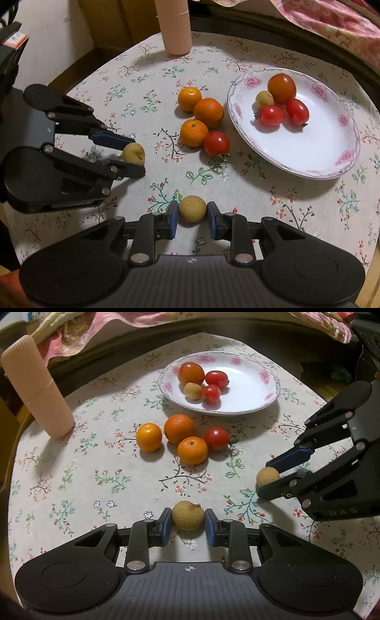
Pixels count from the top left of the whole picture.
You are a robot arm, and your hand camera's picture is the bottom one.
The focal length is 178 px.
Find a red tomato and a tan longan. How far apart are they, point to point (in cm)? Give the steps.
Red tomato: pixel (216, 438), depth: about 18.9 cm
Tan longan: pixel (187, 514), depth: about 14.6 cm
Difference across the image: about 7.9 cm
Depth difference = 18.9 - 14.6 = 4.3 cm
Total distance = sqrt(difference across the image^2 + depth difference^2) = sqrt(7.9^2 + 4.3^2) = 9.0 cm
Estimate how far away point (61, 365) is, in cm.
24.9
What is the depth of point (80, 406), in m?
0.283
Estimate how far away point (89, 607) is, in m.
0.034
